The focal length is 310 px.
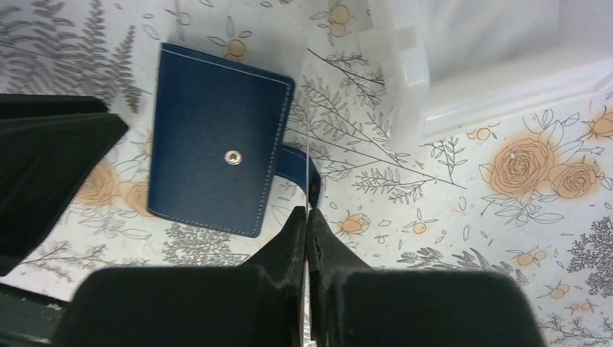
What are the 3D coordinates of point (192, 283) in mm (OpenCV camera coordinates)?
(-12, 11, 33)

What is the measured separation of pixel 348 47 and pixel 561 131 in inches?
5.79

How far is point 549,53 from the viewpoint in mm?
179

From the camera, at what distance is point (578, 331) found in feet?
0.86

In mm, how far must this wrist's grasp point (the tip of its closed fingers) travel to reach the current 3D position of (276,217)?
74

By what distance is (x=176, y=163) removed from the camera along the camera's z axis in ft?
0.61

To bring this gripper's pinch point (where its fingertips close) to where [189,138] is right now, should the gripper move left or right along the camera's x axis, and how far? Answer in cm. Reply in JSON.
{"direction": "left", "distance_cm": 6.8}

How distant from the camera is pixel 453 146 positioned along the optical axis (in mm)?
200

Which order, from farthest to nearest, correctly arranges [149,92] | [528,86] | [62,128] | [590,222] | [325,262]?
[590,222] → [149,92] → [528,86] → [62,128] → [325,262]

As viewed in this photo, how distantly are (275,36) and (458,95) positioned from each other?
4.08 inches

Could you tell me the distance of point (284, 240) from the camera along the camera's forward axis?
10.1cm

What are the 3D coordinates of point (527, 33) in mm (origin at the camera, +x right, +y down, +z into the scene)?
(124, -81, 175)

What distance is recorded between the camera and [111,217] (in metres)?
0.22

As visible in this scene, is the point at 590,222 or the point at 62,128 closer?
the point at 62,128

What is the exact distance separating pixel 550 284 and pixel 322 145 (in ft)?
0.70

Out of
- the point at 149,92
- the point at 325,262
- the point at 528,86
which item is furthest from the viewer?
the point at 149,92

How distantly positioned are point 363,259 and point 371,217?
3.5 centimetres

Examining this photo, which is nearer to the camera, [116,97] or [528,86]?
[528,86]

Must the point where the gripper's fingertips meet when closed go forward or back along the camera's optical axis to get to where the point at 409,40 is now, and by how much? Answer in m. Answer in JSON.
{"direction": "back", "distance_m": 0.045}

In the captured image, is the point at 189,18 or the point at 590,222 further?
the point at 590,222

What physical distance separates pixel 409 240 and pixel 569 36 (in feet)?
0.51

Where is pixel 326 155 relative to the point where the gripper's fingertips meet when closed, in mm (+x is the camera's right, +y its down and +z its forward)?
(12, -33, 53)

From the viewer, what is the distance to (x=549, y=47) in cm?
17.8

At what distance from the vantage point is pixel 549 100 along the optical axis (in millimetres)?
179

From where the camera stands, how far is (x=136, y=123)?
0.19m

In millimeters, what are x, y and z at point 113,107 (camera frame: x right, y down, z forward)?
(-119, -43, 189)

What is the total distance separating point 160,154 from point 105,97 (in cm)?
5.0
